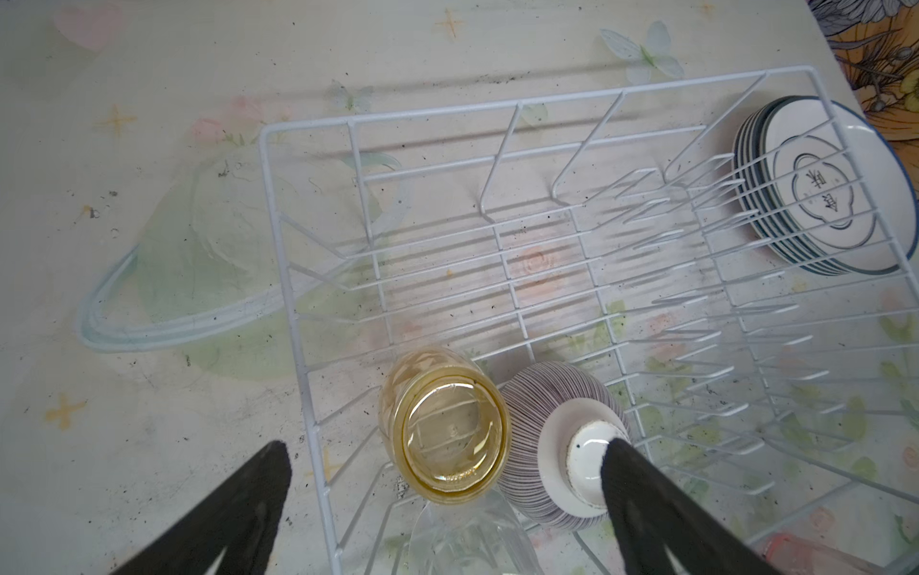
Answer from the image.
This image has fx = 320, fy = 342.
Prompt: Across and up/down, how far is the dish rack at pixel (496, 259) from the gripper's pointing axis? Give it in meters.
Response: Go 0.050 meters to the right and 0.038 meters down.

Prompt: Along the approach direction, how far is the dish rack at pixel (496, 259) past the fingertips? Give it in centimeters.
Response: Around 22.4 centimeters forward.

